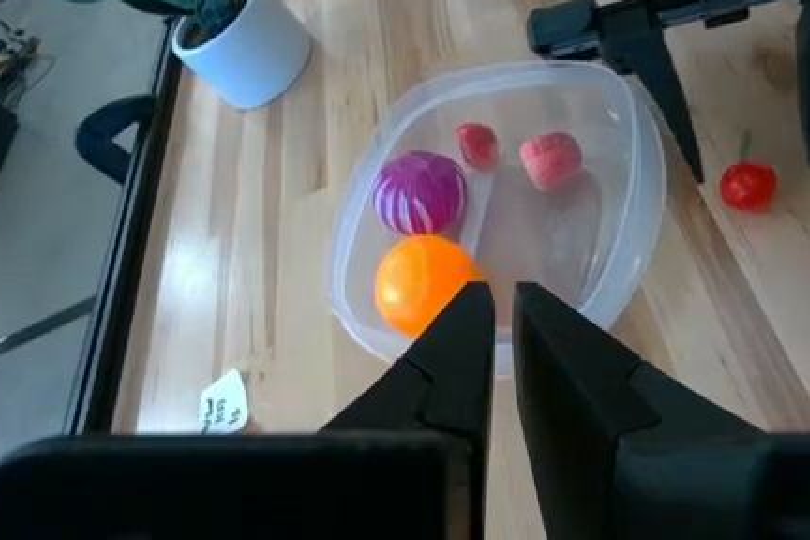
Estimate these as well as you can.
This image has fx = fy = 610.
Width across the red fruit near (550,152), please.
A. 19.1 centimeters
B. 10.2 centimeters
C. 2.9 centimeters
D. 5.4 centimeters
C. 2.9 centimeters

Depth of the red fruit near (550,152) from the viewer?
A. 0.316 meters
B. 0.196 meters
A. 0.316 meters

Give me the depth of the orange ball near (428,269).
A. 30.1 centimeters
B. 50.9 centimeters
A. 30.1 centimeters

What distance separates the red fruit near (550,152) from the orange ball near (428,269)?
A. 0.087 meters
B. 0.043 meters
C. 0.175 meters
A. 0.087 meters

